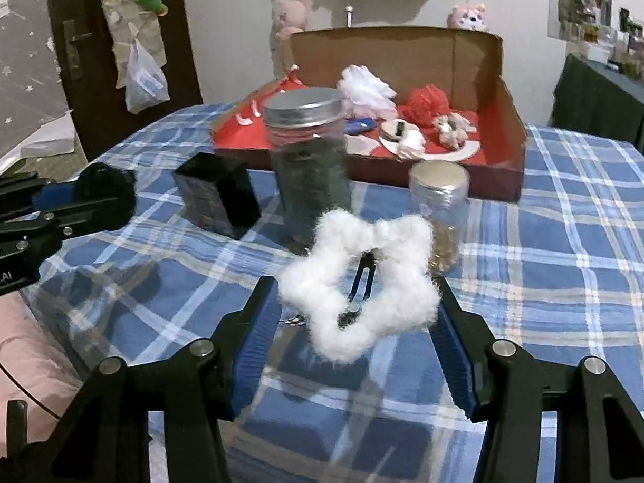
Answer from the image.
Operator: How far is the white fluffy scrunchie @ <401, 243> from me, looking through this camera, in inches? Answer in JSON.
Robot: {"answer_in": 4.7}
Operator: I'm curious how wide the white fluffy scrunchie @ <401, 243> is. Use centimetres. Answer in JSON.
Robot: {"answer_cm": 5.5}
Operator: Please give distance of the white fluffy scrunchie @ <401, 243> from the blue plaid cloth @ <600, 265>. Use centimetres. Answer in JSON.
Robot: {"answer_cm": 22.2}
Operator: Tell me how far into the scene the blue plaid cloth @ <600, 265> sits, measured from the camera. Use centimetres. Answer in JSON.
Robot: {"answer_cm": 21.5}
